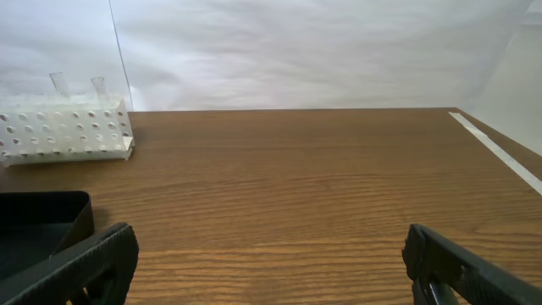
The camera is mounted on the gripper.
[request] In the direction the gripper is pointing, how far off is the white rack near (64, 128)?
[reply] 26.9 cm.
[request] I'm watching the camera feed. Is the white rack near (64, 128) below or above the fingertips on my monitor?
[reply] Above.
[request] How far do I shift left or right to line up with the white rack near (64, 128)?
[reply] 32.1 cm left.
